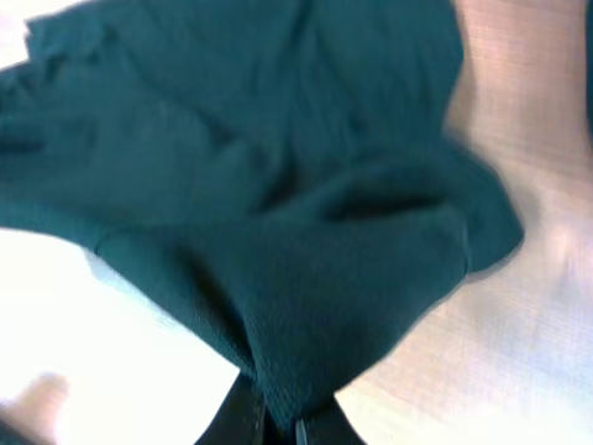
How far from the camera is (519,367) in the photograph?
343 millimetres

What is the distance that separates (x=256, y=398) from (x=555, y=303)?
350 mm

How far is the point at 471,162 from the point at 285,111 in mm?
180

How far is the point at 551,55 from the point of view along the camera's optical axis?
34.3 centimetres

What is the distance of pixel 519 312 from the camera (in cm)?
34.4

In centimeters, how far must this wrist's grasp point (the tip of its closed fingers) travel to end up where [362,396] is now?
32.1

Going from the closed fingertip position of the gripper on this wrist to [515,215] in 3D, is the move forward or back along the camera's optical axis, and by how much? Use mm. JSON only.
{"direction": "forward", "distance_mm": 246}

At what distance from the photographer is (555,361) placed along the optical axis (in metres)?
0.335

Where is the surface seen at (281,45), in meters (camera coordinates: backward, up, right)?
(-0.406, 0.181, -0.016)

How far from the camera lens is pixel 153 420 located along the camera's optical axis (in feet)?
1.475

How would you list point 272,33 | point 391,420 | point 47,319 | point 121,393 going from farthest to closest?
1. point 47,319
2. point 121,393
3. point 272,33
4. point 391,420

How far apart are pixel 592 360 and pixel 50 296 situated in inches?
22.88

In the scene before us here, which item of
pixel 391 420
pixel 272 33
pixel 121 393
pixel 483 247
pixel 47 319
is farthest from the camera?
pixel 47 319

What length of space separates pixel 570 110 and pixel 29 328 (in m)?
0.646

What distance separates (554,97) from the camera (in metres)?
0.341

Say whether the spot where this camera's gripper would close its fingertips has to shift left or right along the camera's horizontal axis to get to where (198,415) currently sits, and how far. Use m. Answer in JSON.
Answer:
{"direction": "left", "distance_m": 0.105}

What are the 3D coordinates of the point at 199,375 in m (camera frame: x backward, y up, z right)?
(-0.434, -0.166, -0.106)

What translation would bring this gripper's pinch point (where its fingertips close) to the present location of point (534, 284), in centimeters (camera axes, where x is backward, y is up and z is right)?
(-24.7, -1.8, 20.3)

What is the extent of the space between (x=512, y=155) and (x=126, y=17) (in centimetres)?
44.2

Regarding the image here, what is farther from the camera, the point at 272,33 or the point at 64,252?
the point at 64,252

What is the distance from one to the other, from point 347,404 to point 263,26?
1.272 ft

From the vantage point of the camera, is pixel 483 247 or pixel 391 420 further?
pixel 391 420

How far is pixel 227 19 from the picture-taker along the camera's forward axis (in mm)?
425

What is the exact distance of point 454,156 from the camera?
351 millimetres

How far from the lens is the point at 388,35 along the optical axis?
14.62 inches

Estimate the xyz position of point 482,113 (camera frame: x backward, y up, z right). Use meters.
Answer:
(-0.357, 0.097, 0.165)

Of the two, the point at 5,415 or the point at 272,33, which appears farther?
the point at 5,415
